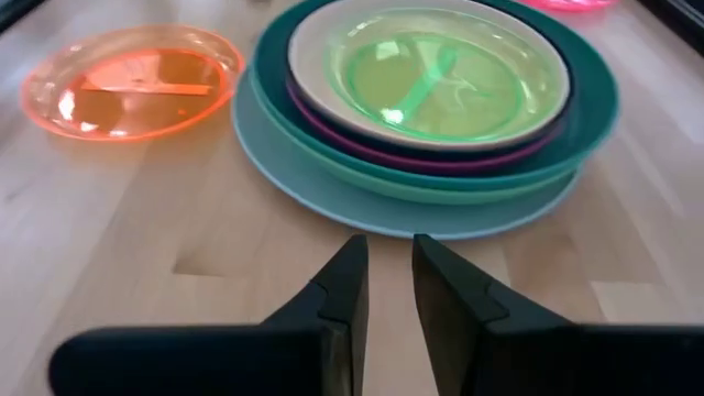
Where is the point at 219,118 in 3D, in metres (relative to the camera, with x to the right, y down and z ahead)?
(-0.100, -0.059, 0.271)

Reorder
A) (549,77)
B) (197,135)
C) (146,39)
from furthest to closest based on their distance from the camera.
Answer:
(146,39) > (197,135) > (549,77)

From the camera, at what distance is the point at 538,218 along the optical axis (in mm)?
228

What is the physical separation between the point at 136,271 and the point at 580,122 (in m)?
0.28

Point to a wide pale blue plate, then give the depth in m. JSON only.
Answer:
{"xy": [329, 193], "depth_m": 0.213}

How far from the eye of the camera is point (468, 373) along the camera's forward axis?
66 mm

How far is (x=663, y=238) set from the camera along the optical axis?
0.22m

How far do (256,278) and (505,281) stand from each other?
13.8cm

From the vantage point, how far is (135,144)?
0.814 ft

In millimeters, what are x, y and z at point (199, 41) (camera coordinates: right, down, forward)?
(-143, -147, 335)

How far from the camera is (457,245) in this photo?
211 mm

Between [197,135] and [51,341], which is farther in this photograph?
[197,135]

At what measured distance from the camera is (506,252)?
210mm

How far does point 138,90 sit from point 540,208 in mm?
309

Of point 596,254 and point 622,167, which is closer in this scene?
point 596,254

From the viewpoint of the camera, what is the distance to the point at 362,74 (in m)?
0.25

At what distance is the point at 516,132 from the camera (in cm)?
19.9

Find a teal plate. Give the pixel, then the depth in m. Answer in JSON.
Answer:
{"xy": [572, 143], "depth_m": 0.208}

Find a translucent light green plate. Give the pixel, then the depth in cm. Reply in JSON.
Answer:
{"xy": [428, 76], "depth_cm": 25.0}

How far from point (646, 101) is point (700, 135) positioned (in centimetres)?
5.0
